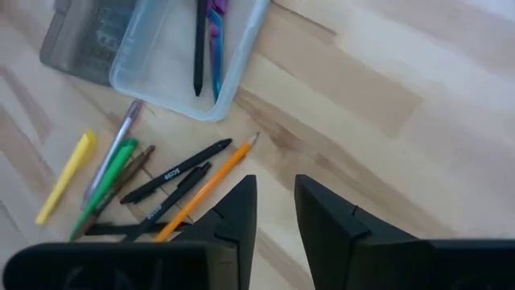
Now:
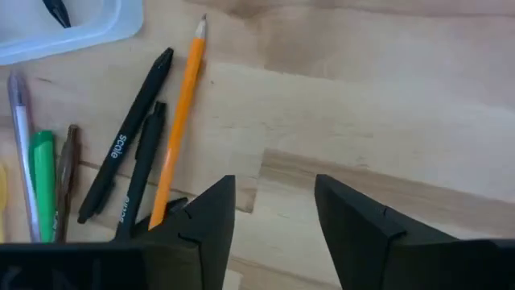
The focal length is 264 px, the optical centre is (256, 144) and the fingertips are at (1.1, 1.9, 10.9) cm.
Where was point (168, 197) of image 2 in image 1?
[183, 219]
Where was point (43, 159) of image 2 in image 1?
[123, 154]
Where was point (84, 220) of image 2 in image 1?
[123, 202]
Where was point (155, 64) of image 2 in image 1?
[219, 142]
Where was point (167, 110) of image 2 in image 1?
[210, 170]
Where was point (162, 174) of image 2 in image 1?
[187, 204]
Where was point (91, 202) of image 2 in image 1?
[134, 195]
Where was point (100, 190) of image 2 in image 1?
[144, 191]
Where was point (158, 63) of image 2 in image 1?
[220, 143]
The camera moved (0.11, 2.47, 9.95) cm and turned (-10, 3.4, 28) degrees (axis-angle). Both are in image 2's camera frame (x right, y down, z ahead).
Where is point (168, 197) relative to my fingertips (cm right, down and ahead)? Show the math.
In image 1: (183, 219)
Lens distortion: small
Without the rotation = (183, 219) rotated by (10, -3.4, -28) degrees = (202, 202)
Parallax in x = 202 - 168 = 34 px
Pixels from centre = 202 - 256 = -54 px
Depth = (focal length * move right - pixels from centre * move ahead) / parallax = (264 * 0.11 - (-54) * 9.95) / 34 = (29.04 - (-537.3)) / 34 = 566.34 / 34 = 16.7 cm
Right of the camera = (x - centre x) * depth / focal length = (168 - 256) * 16.7 / 264 = -5.6 cm
Down from the camera = (y - centre y) * depth / focal length = (197 - 144) * 16.7 / 264 = 3.4 cm
Offset = (right, down, depth) - fingertips = (-5.6, 3.4, 16.7) - (1.1, 1.9, 10.9) = (-6.7, 1.5, 5.8) cm
Would the fingertips close on that exact spot? no
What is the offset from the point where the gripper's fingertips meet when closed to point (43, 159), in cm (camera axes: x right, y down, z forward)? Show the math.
In image 1: (123, 154)
Lens distortion: small
Without the rotation = (123, 154) rotated by (10, -3.4, -28) degrees = (115, 176)
Parallax in x = 115 - 43 = 72 px
Pixels from centre = 115 - 256 = -141 px
Depth = (focal length * move right - pixels from centre * move ahead) / parallax = (264 * 0.11 - (-141) * 9.95) / 72 = (29.04 - (-1402.95)) / 72 = 1431.99 / 72 = 19.9 cm
Right of the camera ≈ -16.3 cm
Down from the camera ≈ 1.1 cm
Offset = (right, down, depth) - fingertips = (-16.3, 1.1, 19.9) - (1.1, 1.9, 10.9) = (-17.4, -0.8, 9.0) cm
Would the fingertips close on that exact spot? no
